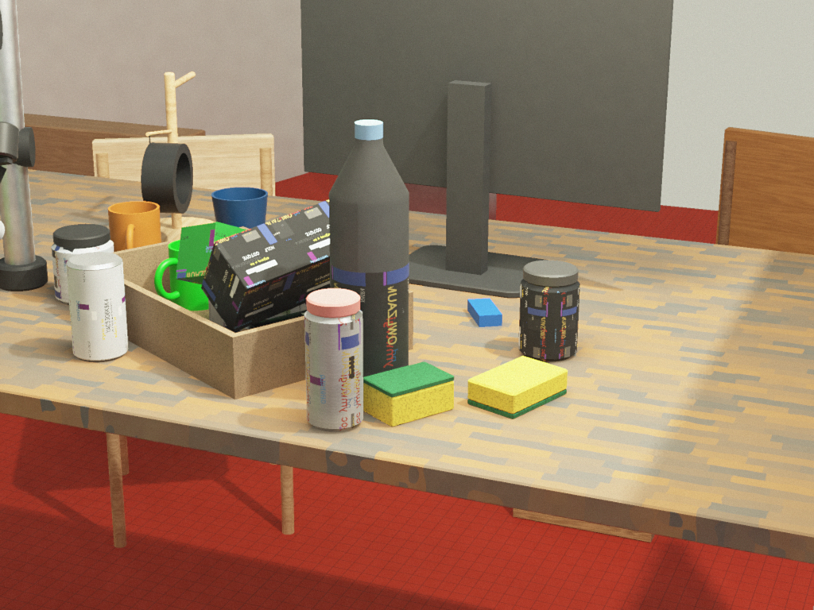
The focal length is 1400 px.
The estimated depth of the block seen at (484, 312) from the camera is 1.82 meters.
Out of point (56, 69) and the sponge seen at (517, 387), the one further from the camera is point (56, 69).
Of the jar seen at (548, 310) and point (94, 53), the one farther from the camera is point (94, 53).
Of the two, point (478, 533) and point (98, 246), the one nearest the camera is point (98, 246).
The range from the camera to point (462, 202) is 1.97 meters.
The actual distance between the block seen at (484, 312) and the sponge seen at (517, 387) is close to 0.29 meters.
